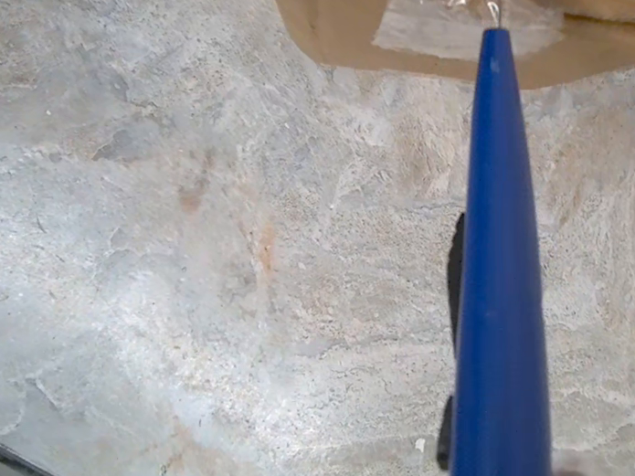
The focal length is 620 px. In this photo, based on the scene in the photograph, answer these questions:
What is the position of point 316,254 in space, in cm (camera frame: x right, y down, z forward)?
(0.2, 0.8, 32.8)

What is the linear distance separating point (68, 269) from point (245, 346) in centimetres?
8.7

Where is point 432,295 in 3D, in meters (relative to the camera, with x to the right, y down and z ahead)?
(0.062, 0.030, 0.330)

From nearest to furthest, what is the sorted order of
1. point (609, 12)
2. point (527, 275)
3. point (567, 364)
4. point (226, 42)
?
point (527, 275)
point (609, 12)
point (226, 42)
point (567, 364)

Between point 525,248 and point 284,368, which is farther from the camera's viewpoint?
point 284,368

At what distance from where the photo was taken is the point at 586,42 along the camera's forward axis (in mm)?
150

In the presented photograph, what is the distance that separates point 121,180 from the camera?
1.065 feet

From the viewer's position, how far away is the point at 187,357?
337 millimetres

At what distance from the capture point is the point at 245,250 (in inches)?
12.93

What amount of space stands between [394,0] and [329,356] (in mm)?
218

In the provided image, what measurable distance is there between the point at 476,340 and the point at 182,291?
0.258 m

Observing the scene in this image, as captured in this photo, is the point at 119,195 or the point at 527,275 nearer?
the point at 527,275

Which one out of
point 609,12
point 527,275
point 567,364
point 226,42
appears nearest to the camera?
point 527,275

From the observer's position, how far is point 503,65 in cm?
11.0

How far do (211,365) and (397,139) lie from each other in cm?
13.9

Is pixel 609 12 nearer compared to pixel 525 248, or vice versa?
pixel 525 248

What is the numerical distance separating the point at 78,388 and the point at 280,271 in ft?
0.341

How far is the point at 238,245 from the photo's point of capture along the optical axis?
1.076 feet

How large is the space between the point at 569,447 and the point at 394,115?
0.672ft

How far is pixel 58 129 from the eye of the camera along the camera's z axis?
322 millimetres

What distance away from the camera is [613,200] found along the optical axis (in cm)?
32.0

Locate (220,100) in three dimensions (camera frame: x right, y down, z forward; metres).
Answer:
(-0.043, -0.062, 0.318)

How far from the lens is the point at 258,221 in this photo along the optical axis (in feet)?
1.070
